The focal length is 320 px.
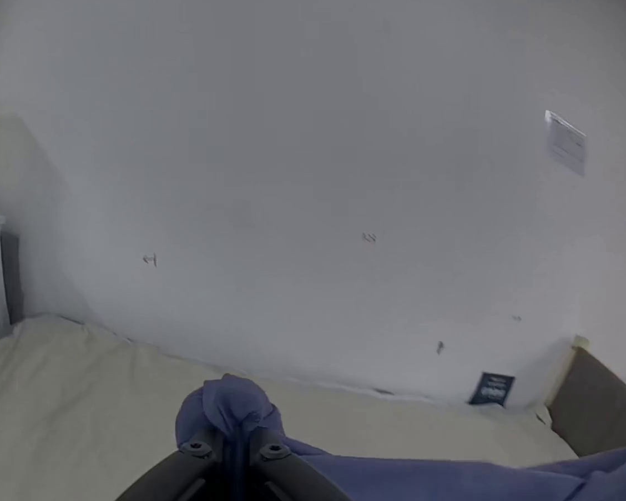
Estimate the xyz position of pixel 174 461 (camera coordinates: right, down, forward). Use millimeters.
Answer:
(-37, 60, 70)

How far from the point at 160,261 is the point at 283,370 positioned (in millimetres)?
535

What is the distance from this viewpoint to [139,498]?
0.05 metres

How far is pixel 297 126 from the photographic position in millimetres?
854

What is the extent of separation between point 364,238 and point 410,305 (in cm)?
25.7

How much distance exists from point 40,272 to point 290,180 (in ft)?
3.30

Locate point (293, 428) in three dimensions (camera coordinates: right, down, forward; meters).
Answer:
(-0.033, 0.434, 0.694)

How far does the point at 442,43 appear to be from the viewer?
815 millimetres

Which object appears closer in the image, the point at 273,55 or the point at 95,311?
the point at 273,55

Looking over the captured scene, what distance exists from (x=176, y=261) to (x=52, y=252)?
524 millimetres

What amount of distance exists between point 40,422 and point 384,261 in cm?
98.4

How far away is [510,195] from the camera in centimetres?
90.5

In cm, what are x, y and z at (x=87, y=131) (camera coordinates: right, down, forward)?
(-71.3, -42.6, 81.8)

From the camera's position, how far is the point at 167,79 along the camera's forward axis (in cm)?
80.6

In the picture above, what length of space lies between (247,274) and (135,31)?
887 mm

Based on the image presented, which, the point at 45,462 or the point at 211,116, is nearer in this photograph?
the point at 45,462

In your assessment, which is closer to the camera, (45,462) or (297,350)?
(45,462)

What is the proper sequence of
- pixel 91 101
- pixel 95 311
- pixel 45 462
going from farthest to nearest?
pixel 95 311 → pixel 91 101 → pixel 45 462

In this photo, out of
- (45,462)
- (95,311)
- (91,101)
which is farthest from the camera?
(95,311)

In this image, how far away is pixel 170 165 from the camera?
2.814 ft

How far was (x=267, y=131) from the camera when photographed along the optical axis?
85.3 cm

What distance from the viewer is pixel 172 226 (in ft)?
2.92

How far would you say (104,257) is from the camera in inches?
35.31
